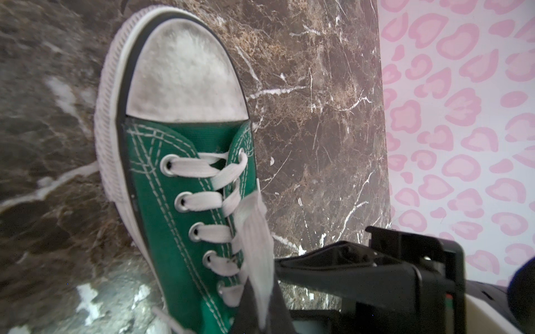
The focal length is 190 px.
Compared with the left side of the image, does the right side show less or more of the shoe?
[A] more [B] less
B
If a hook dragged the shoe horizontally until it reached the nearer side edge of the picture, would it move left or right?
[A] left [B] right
A
